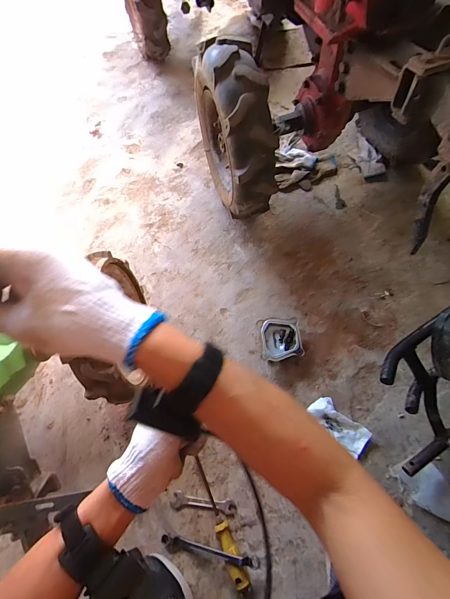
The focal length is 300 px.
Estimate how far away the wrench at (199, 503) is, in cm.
66.0
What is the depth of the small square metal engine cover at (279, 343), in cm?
79.2
